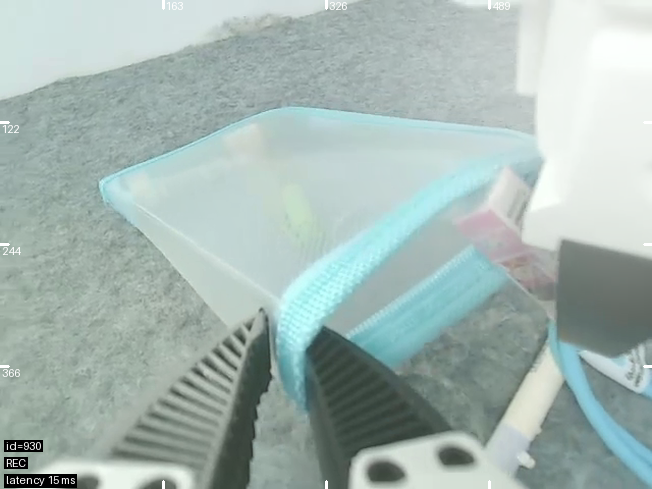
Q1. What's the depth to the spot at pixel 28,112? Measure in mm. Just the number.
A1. 369

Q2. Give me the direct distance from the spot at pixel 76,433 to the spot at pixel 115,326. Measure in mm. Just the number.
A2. 52

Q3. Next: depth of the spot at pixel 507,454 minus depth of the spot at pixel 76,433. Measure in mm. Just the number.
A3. -34

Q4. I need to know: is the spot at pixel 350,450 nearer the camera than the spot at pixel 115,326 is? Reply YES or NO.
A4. YES

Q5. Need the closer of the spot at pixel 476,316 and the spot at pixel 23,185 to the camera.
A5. spot at pixel 476,316

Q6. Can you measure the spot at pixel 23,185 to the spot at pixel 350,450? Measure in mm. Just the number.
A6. 320

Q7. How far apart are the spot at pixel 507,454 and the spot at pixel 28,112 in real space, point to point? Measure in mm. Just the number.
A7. 408

